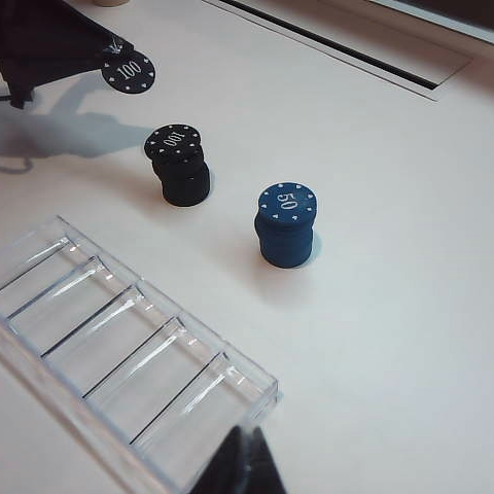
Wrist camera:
The along-axis distance from the fingertips to the small round black poker chip at (130, 74) works out to 31 cm.
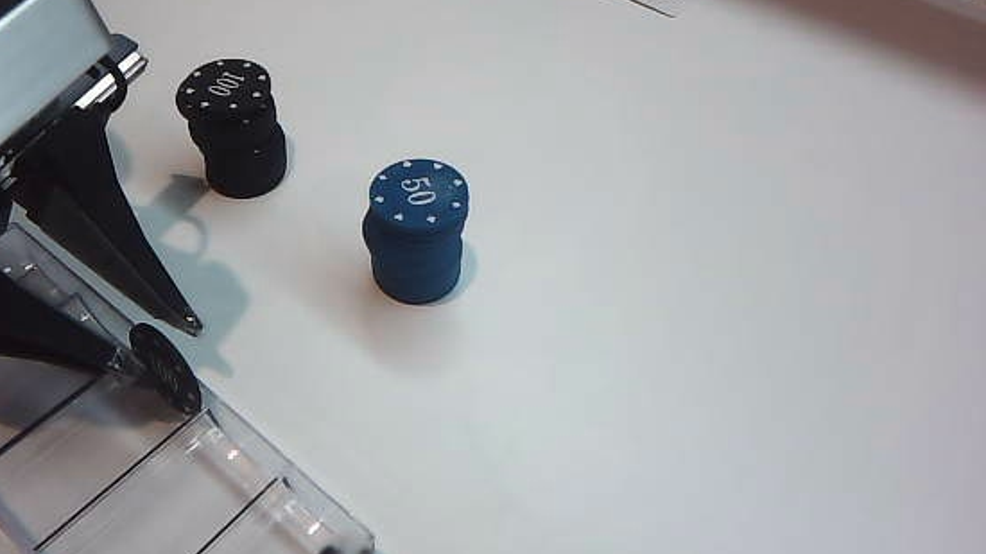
The along-axis distance from the fingertips to the small round black poker chip at (158, 355) works out to 16 cm.
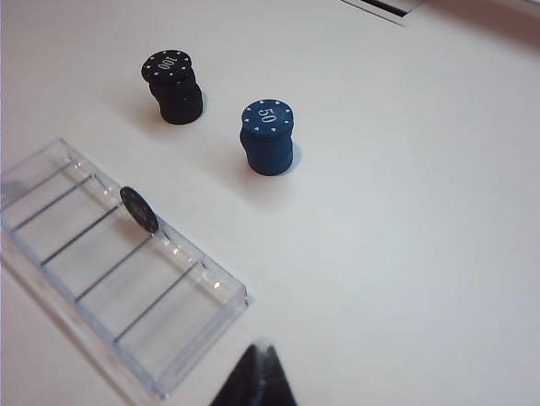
The along-axis distance from the fingertips to the small round black poker chip at (134, 202) works out to 18 cm.
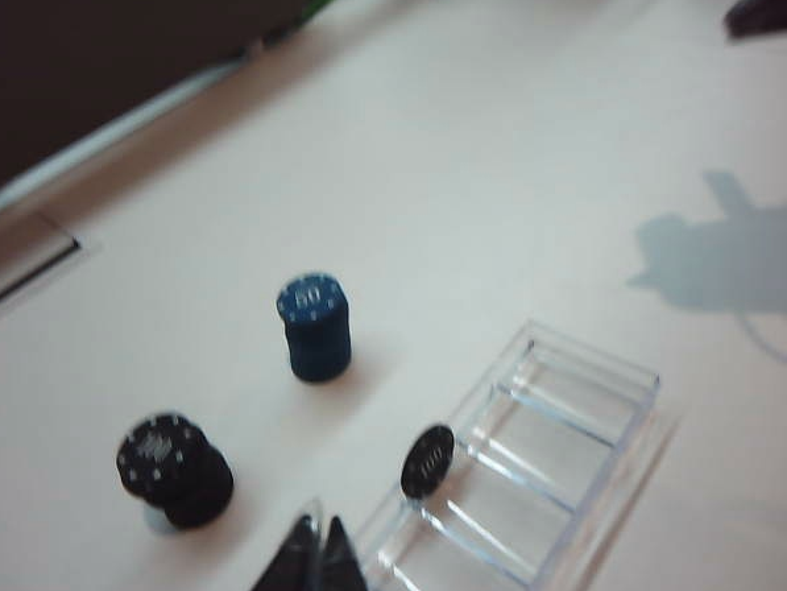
The along-axis distance from the fingertips to the small round black poker chip at (427, 461) works out to 15 cm.
